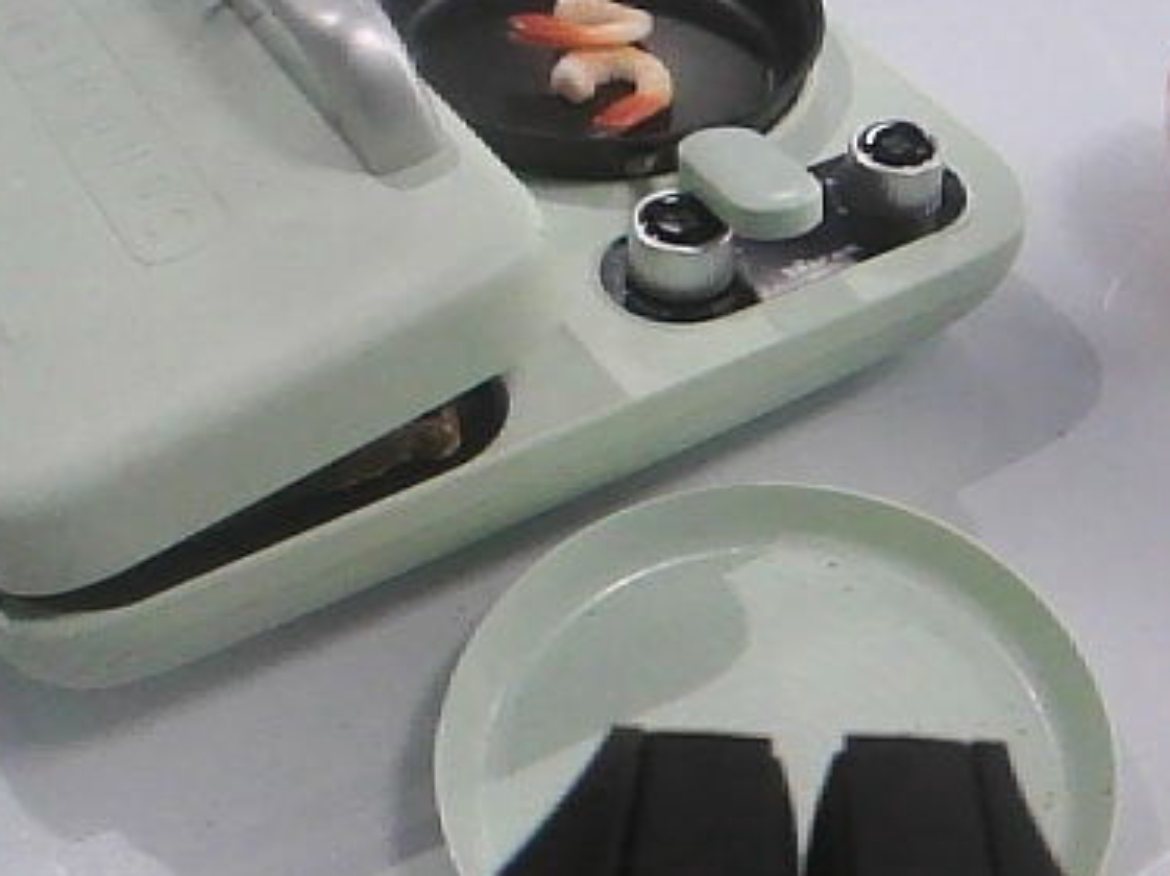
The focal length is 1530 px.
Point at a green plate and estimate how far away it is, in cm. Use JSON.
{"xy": [789, 614], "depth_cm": 46.9}
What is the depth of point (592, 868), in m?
0.093
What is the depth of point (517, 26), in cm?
57.1
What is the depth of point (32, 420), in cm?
36.8
